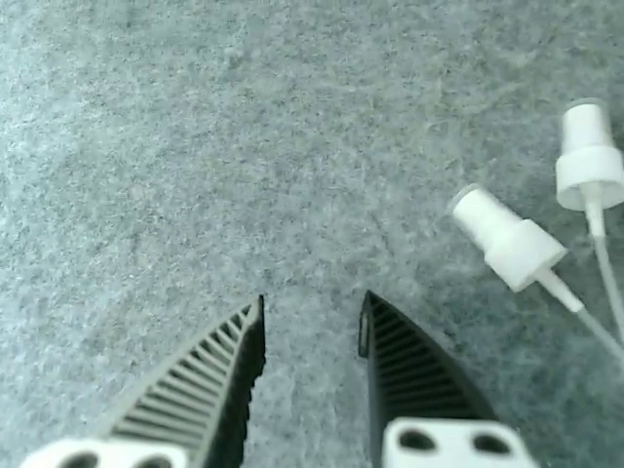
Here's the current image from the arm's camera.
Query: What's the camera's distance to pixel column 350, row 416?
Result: Roughly 15.4 centimeters.
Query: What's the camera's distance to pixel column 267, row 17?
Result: Roughly 20.4 centimeters.
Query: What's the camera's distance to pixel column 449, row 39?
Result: Roughly 18.4 centimeters.
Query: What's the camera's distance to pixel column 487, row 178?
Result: Roughly 16.6 centimeters.
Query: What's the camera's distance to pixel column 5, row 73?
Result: Roughly 22.4 centimeters.
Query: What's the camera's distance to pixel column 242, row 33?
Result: Roughly 20.4 centimeters.
